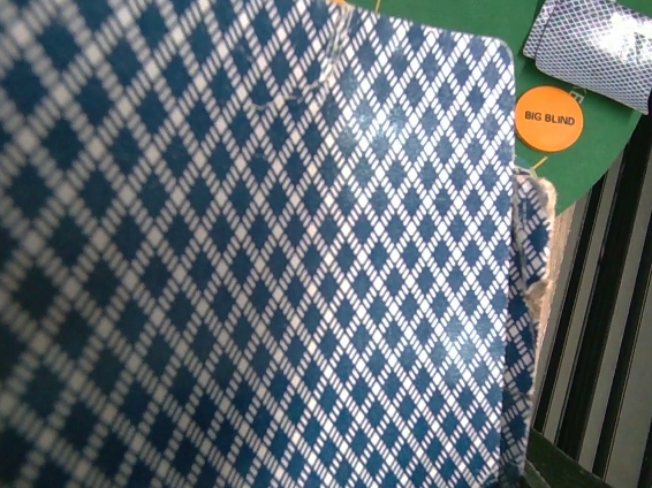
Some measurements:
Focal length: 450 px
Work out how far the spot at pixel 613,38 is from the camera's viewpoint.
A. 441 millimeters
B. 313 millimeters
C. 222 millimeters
B
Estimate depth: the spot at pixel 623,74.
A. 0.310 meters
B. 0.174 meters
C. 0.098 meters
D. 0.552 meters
A
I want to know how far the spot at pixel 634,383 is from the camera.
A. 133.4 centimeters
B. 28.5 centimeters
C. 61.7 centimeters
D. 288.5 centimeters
B
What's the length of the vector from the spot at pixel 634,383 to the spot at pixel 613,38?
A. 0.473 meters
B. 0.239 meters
B
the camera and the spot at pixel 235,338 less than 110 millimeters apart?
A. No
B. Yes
B
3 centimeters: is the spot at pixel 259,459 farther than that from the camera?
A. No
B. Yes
B
